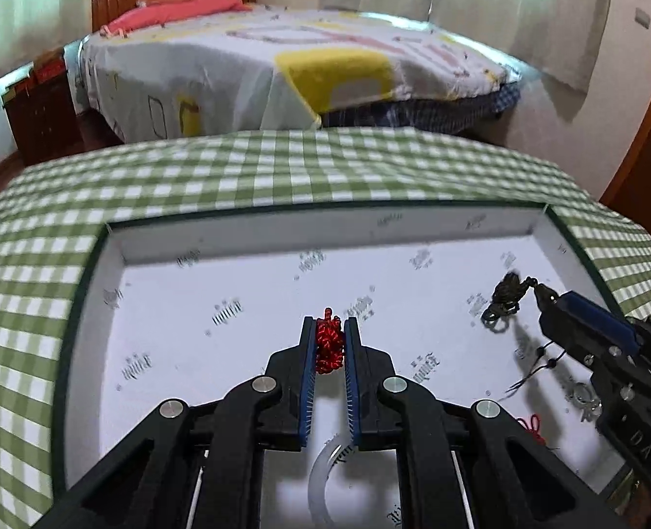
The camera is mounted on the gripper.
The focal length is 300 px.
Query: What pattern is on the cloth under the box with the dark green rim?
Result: It has a green and white checked pattern.
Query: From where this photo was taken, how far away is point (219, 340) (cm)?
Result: 14.4 centimeters
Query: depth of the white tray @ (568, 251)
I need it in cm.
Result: 18.4 centimeters
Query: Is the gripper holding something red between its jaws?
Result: Yes, there is a red bundle between the gripper's jaws.
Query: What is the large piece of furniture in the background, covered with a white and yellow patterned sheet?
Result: It is a bed.
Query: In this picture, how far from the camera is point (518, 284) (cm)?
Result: 15.5 centimeters
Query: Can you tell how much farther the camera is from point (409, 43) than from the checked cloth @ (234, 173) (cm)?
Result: 43.4 centimeters
